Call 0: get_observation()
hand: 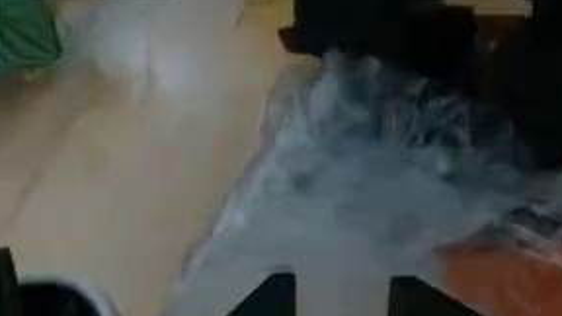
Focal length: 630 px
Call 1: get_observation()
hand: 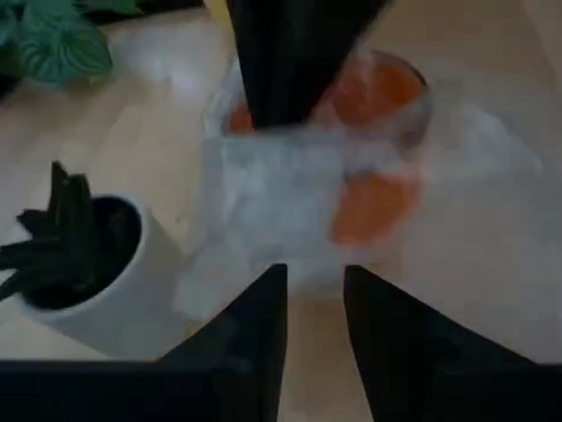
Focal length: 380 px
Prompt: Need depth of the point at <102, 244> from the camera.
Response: Roughly 0.182 m

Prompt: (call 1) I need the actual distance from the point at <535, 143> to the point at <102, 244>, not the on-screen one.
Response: Roughly 0.278 m

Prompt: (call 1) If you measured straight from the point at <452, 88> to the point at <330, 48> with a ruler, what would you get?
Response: Roughly 0.219 m

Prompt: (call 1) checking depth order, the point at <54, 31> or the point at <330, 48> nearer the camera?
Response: The point at <330, 48>

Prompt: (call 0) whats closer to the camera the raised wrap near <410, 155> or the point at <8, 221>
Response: The raised wrap near <410, 155>

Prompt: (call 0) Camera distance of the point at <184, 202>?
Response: Roughly 0.321 m

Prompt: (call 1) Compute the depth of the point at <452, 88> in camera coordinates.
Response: Roughly 0.309 m

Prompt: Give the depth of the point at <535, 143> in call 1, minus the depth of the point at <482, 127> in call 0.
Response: 0.124 m

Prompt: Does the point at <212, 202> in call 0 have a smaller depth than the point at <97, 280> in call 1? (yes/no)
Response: No

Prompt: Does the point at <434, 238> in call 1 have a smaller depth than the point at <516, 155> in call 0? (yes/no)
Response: No

